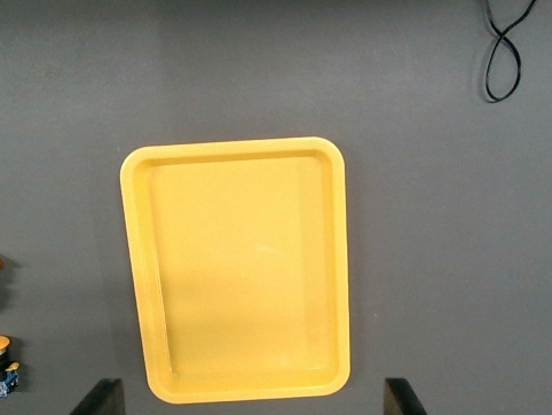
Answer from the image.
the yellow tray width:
10.5 inches.
